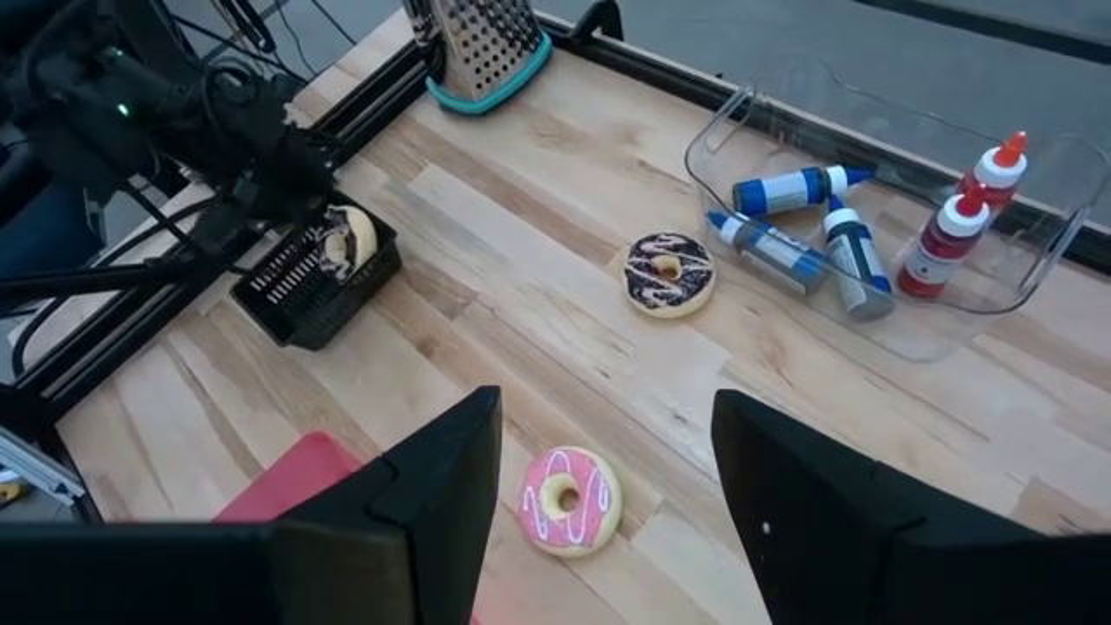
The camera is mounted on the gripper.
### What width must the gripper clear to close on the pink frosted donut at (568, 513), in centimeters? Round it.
The estimated width of the pink frosted donut at (568, 513) is 8 centimetres.

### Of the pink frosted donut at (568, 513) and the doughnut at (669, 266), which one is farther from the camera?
Of the doughnut at (669, 266) and the pink frosted donut at (568, 513), the more distant from the viewpoint is the doughnut.

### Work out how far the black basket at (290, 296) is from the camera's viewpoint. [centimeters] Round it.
Looking through the camera, the black basket at (290, 296) is about 62 centimetres away.

